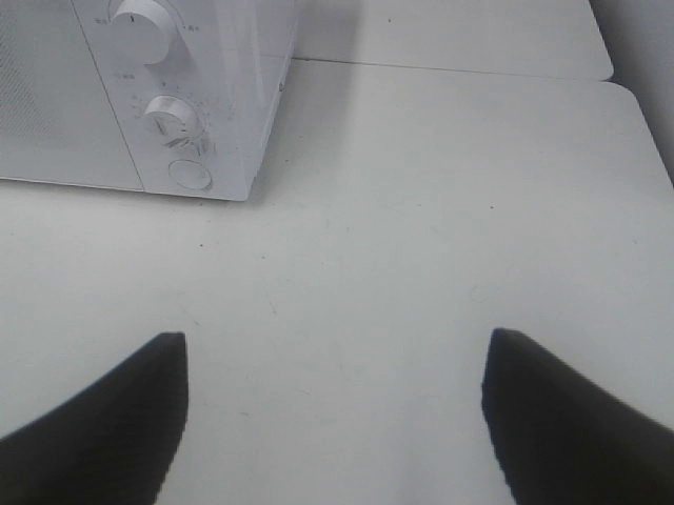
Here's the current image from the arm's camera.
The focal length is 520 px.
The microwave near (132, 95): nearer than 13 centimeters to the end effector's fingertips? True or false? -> False.
